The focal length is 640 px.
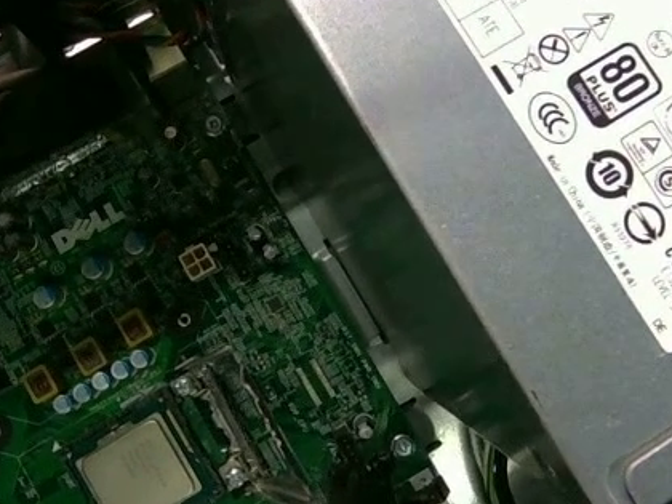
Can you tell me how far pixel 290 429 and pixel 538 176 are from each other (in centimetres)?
15.9

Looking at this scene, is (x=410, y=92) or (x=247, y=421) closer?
(x=410, y=92)

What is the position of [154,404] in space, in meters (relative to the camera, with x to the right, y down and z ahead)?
(-0.062, 0.052, 0.218)

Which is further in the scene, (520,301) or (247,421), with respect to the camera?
(247,421)

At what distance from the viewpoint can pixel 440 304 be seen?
106mm

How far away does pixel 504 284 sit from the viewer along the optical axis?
0.087 meters

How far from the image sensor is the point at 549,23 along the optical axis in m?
0.090

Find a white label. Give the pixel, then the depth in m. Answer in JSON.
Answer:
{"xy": [576, 127], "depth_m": 0.089}

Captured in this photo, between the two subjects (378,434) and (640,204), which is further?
(378,434)

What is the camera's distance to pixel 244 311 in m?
0.225

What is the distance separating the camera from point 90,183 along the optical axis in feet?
0.739

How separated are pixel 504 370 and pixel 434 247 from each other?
0.065 ft

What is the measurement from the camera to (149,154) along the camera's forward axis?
0.745ft

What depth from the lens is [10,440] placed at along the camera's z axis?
216 millimetres

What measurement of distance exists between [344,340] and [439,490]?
0.059 m

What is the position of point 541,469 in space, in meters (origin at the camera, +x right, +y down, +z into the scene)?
(0.033, 0.035, 0.104)

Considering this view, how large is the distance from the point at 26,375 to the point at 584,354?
18.8 cm

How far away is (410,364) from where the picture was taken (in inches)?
8.29
